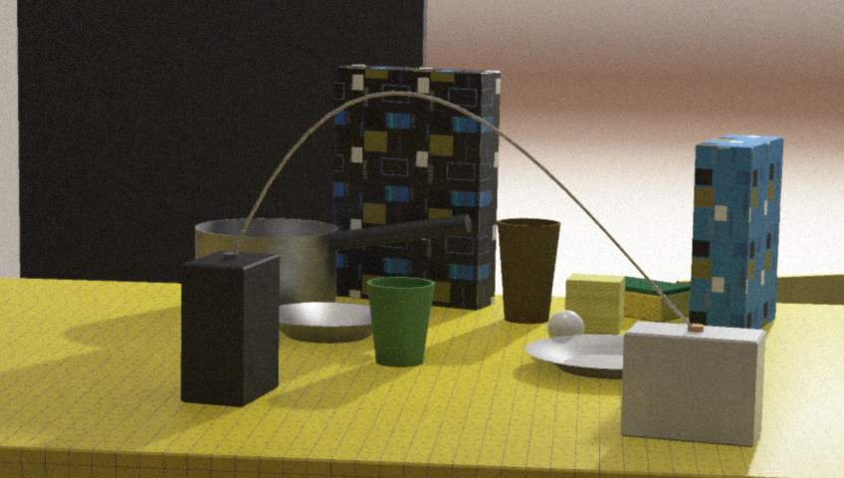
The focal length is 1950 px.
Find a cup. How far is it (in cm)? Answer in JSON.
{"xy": [527, 267], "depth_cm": 223.0}
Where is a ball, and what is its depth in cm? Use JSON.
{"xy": [565, 325], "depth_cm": 209.2}
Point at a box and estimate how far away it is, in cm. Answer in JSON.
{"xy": [418, 177], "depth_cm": 233.8}
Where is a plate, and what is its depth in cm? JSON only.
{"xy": [325, 317], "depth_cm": 220.6}
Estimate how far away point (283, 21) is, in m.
4.001
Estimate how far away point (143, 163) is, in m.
4.068
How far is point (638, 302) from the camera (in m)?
2.285
